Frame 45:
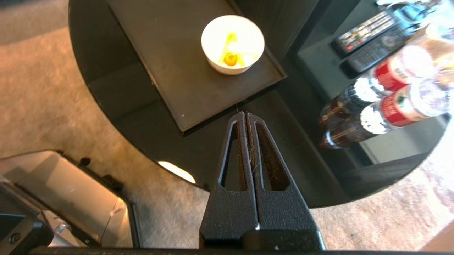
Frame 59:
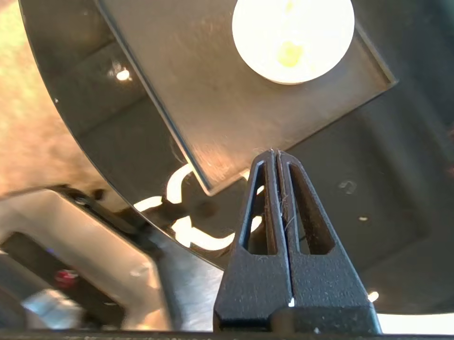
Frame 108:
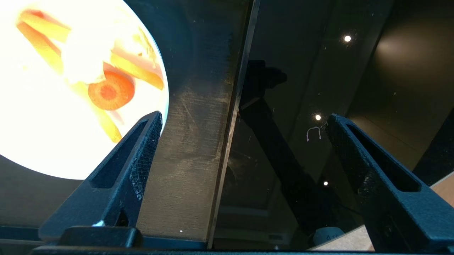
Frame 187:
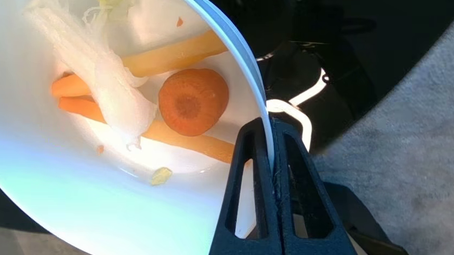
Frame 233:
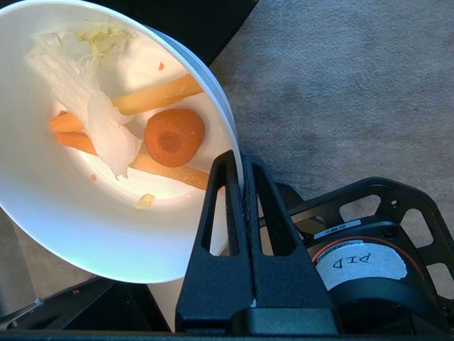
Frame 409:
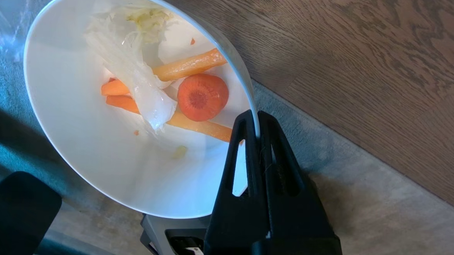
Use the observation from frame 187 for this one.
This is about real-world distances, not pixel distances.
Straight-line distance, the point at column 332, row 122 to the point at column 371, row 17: 3 inches.
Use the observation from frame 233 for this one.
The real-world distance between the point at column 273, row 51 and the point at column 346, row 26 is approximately 6 inches.
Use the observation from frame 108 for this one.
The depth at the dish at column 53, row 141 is 6 inches.
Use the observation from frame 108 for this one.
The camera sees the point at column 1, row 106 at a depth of 6 inches.
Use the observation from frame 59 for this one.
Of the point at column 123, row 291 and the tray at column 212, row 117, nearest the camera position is the tray at column 212, row 117.
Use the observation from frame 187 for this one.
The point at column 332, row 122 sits 12 inches from the camera.
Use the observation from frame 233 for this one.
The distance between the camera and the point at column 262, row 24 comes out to 28 inches.
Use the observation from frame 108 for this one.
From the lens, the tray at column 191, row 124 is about 7 inches away.
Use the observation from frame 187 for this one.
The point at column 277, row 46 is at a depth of 11 inches.
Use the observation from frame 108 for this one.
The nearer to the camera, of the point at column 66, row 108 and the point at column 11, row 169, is the point at column 66, row 108.
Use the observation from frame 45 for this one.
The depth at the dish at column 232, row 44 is 19 inches.
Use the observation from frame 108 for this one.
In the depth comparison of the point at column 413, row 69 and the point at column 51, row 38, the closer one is the point at column 51, row 38.
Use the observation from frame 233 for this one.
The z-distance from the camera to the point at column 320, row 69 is 28 inches.
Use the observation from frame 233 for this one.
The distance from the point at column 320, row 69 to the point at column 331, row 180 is 11 inches.
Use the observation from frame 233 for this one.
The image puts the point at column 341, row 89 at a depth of 28 inches.
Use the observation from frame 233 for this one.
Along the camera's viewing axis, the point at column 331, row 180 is 31 inches out.
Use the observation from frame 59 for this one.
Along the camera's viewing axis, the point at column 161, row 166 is 15 inches out.
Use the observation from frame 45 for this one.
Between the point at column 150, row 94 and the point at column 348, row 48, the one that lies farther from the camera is the point at column 348, row 48.
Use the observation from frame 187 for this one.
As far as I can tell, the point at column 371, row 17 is 10 inches from the camera.
